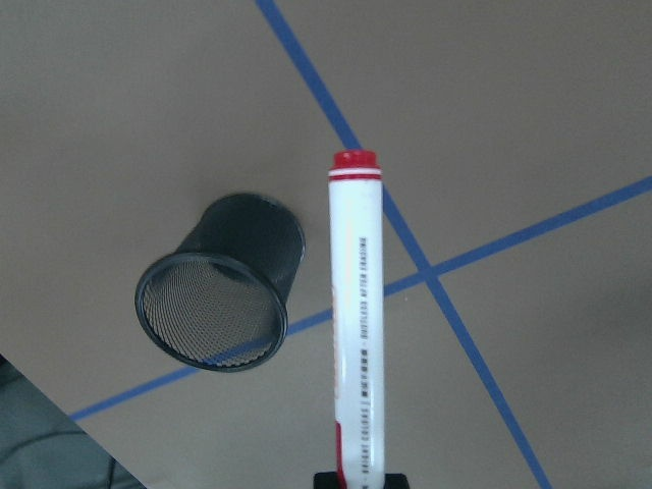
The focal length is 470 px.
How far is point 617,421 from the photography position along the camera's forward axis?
1.377 feet

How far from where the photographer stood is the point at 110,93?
0.33 m

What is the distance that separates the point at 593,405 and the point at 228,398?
1.101ft

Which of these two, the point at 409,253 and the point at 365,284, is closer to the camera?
the point at 365,284

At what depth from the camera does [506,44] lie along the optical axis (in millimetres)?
283

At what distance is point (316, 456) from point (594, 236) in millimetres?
343

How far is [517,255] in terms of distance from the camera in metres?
0.35

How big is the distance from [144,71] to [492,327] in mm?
323

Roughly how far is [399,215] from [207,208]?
0.14 meters

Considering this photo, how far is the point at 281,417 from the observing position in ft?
1.55

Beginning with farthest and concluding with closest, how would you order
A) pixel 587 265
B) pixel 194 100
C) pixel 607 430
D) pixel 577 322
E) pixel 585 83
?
pixel 607 430 → pixel 577 322 → pixel 587 265 → pixel 194 100 → pixel 585 83

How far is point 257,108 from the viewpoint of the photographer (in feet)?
1.04

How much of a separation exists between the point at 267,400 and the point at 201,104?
286mm

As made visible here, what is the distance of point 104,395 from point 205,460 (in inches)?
5.17

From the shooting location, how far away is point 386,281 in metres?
0.38

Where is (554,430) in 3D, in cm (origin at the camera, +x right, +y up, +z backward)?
(21.0, -16.9, -43.4)

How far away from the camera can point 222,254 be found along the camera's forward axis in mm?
253

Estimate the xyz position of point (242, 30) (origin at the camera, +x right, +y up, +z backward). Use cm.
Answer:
(-5.2, 13.5, -29.5)

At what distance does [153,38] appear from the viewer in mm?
304

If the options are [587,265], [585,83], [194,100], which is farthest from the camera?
[587,265]

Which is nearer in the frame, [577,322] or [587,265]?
[587,265]

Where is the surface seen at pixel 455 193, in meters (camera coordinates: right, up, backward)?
(0.091, 0.038, -0.333)
